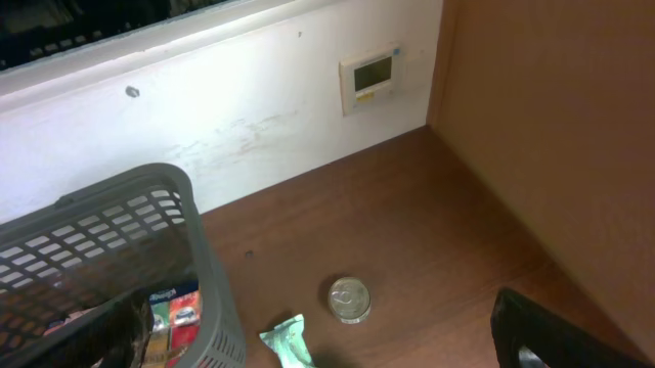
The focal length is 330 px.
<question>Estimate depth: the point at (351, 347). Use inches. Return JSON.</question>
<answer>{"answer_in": 22.1}</answer>
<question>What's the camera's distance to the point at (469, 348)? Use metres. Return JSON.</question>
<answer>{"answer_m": 0.544}</answer>
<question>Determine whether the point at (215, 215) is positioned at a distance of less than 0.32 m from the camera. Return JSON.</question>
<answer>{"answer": false}</answer>
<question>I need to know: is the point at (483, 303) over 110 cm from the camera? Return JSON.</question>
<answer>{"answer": false}</answer>
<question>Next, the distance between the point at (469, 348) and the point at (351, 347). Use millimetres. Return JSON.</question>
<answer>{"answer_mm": 194}</answer>
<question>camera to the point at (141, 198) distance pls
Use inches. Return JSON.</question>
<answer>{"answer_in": 19.8}</answer>
